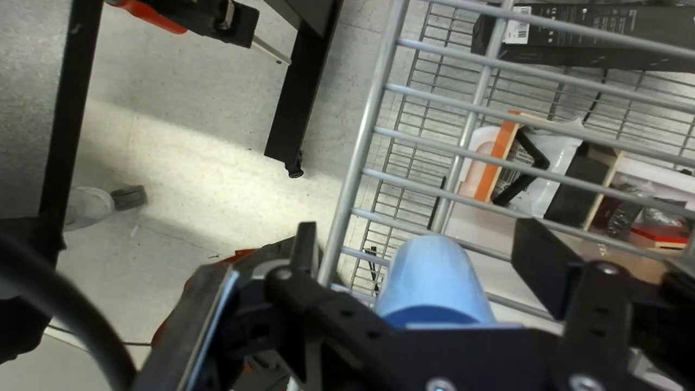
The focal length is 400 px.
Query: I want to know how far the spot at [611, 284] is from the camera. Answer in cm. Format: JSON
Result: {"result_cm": 10.9}
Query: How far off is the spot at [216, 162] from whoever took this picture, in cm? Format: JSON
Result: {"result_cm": 89.7}
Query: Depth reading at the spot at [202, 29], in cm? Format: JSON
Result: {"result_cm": 20.8}
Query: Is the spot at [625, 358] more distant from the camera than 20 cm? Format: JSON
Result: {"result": false}
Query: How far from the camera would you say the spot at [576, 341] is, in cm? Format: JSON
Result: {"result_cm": 8.0}
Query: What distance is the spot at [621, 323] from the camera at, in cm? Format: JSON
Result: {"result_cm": 8.8}
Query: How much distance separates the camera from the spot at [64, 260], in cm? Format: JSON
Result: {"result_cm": 100.6}
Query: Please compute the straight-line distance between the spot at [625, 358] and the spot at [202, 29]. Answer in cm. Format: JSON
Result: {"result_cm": 21.9}
